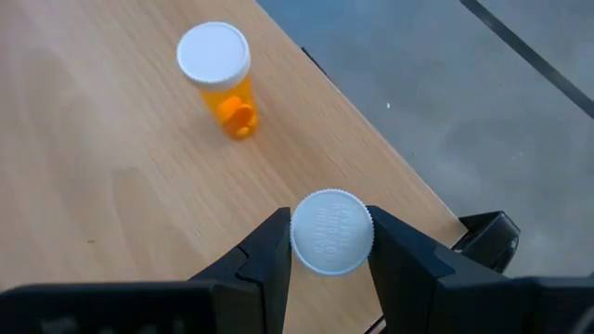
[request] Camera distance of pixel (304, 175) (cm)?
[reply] Roughly 16.3 cm
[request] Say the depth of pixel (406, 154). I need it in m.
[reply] Roughly 1.248 m
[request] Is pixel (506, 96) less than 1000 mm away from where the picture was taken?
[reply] No
